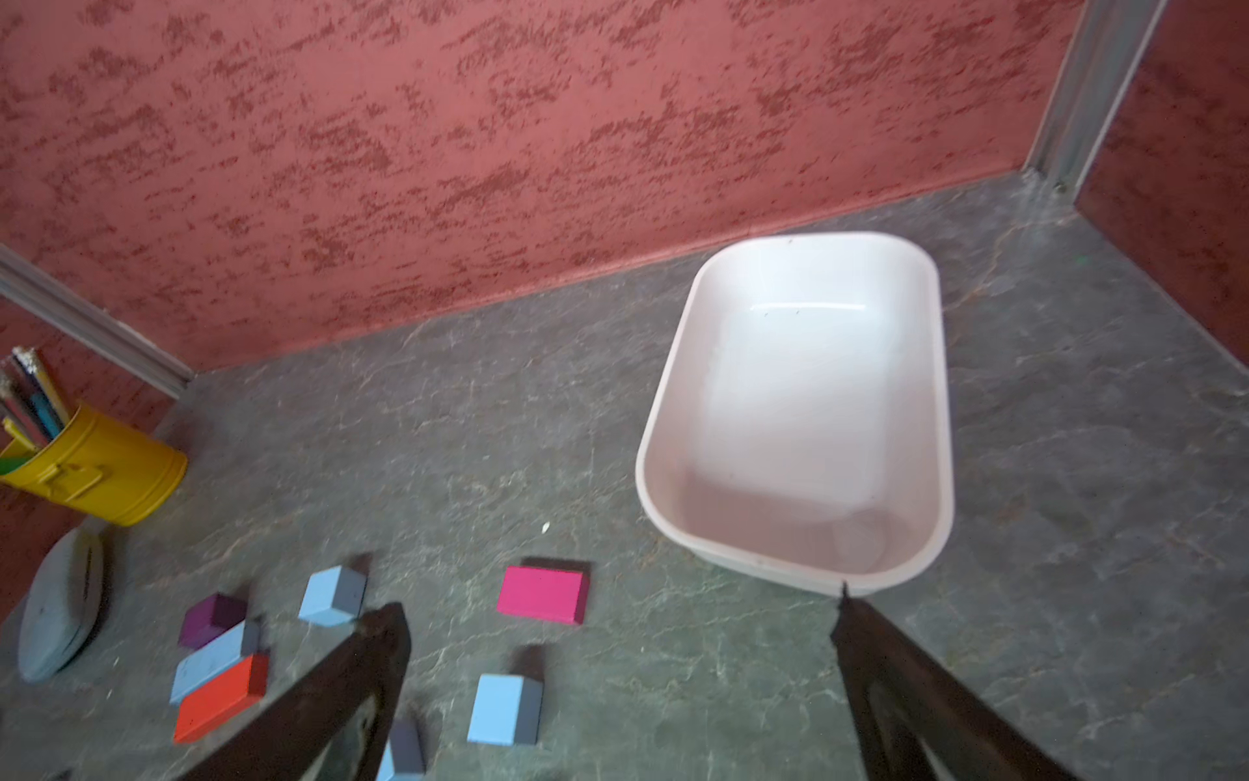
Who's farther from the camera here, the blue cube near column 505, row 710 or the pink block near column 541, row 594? pink block
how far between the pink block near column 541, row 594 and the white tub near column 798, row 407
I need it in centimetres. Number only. 22.7
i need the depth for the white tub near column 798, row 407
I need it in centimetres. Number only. 33.5
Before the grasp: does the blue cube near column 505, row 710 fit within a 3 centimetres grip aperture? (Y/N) N
